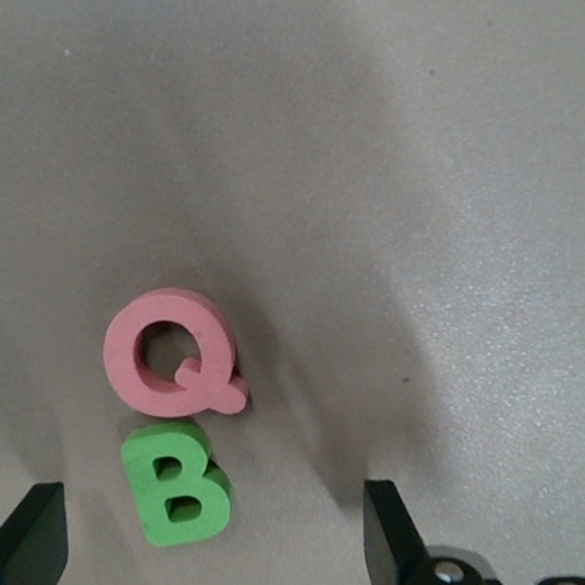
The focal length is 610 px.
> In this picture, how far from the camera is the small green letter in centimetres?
15.6cm
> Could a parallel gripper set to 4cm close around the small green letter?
yes
